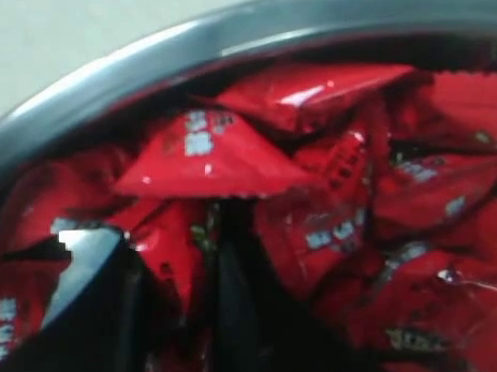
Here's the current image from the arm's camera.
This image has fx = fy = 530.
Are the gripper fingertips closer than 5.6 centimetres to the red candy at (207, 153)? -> Yes
